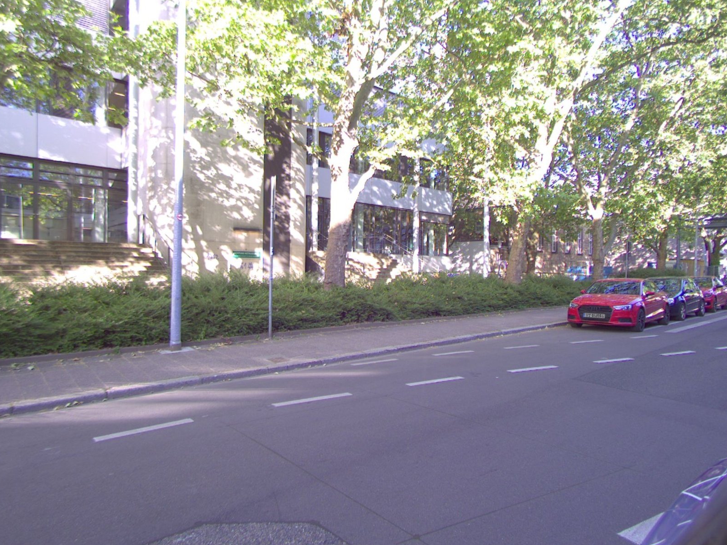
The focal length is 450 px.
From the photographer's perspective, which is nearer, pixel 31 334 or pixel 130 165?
pixel 31 334

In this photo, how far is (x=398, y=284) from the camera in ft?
46.7

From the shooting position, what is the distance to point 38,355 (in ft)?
21.3

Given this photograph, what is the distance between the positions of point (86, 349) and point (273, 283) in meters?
4.91

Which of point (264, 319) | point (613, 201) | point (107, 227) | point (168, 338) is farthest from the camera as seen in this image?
point (613, 201)

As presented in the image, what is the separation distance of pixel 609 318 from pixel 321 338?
27.1 ft

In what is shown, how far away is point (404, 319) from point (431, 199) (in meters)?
22.5

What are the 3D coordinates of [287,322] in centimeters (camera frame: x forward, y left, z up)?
(970, 165, -103)

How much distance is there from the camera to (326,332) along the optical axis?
1011cm

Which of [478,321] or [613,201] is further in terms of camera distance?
[613,201]

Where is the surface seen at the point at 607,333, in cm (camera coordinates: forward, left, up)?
(1172, -603, -146)

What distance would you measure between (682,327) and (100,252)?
17.5m

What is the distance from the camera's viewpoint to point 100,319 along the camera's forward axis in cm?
723

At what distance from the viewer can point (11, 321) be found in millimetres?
6500

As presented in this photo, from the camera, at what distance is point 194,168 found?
640 inches

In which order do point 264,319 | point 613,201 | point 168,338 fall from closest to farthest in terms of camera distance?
point 168,338, point 264,319, point 613,201

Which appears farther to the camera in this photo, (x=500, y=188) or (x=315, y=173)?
(x=315, y=173)

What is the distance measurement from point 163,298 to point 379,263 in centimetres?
1428

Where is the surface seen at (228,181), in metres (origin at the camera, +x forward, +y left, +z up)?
(17.20, 5.23, 3.39)

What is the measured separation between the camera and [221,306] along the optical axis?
29.7ft

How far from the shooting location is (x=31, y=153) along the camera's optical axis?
1660cm

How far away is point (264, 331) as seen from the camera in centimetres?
925

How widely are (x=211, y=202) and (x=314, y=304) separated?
27.3ft
